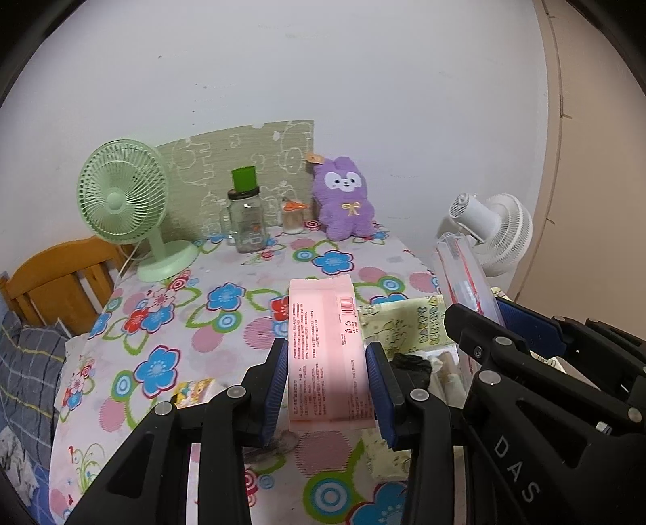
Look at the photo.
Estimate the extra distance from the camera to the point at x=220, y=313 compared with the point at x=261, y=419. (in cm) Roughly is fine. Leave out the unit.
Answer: 32
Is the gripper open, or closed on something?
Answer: Closed on something
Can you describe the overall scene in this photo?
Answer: A black robotic gripper reaches over a table covered with a colourful floral cloth, with a pink and white packet between its fingers. Toward the back are a pale green fan, a glass jar with a green top and a purple plush toy, with a white fan off to the right. A wooden chair stands on the left, against a plain white wall.
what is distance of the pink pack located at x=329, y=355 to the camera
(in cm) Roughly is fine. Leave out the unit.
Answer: 12
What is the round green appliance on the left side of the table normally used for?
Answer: Blowing air to cool people
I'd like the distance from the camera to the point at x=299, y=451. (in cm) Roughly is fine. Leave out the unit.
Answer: 21
